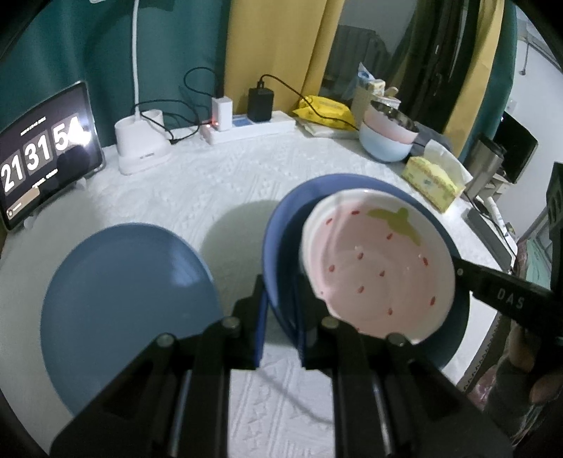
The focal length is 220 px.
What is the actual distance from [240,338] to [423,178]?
40.9 cm

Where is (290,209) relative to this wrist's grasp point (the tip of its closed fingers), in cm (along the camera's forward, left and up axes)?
(1.6, -0.8, 4.7)

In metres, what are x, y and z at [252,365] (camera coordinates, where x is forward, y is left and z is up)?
(0.066, 0.010, -0.050)

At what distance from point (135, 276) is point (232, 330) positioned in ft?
0.500

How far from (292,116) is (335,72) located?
52.4 cm

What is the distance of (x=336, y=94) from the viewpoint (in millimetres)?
754

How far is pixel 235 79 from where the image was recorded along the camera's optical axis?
349mm

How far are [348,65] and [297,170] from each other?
85.4 cm

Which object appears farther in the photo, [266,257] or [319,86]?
[319,86]

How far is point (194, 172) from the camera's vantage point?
1.001 ft

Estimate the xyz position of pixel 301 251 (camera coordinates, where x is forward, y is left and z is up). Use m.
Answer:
(0.126, -0.012, -0.014)

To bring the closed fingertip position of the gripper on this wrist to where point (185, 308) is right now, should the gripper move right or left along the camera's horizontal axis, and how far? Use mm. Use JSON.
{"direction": "left", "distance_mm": 81}

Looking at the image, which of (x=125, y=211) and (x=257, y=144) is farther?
(x=257, y=144)

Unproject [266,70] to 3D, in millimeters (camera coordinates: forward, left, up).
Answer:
(355, 27, 319)

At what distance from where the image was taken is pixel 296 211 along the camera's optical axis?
0.151 meters

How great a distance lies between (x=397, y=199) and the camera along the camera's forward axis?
6.29 inches

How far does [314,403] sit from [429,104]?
124.2 cm

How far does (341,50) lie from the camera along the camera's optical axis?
708mm

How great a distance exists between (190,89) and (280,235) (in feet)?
1.224

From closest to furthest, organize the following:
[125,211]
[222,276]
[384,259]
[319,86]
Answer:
1. [384,259]
2. [222,276]
3. [125,211]
4. [319,86]

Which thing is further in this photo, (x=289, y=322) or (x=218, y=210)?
(x=218, y=210)

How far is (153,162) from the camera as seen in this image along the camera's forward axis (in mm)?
301

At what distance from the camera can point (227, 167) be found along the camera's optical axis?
0.322 m

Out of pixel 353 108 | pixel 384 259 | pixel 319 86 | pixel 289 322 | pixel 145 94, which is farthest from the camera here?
pixel 353 108

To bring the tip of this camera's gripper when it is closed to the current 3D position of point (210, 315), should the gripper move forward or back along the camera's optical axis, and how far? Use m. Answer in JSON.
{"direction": "forward", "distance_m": 0.025}

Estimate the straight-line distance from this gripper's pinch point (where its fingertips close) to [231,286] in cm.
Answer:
8.5

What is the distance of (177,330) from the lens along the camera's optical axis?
154mm
